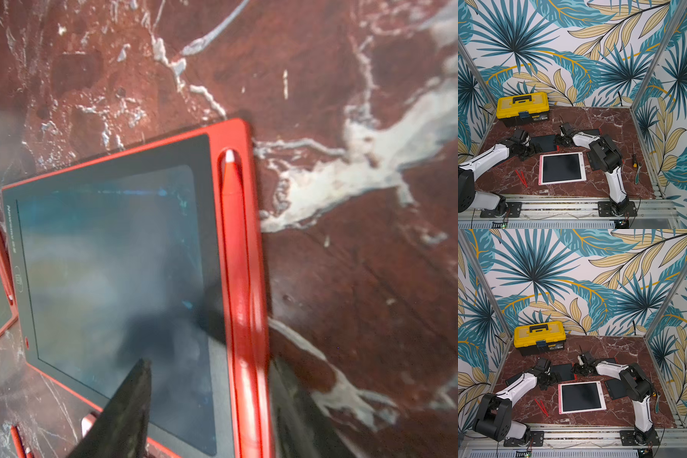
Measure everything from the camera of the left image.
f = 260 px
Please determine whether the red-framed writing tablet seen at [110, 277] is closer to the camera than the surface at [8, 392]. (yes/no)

yes

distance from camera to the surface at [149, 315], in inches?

It's 4.9 in away.

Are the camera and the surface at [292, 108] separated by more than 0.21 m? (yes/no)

no

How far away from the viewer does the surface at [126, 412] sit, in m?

The surface at [126, 412] sits about 0.068 m away.

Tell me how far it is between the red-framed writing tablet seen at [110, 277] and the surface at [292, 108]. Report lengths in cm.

approx 11.8 cm

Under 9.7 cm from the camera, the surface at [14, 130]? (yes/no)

no

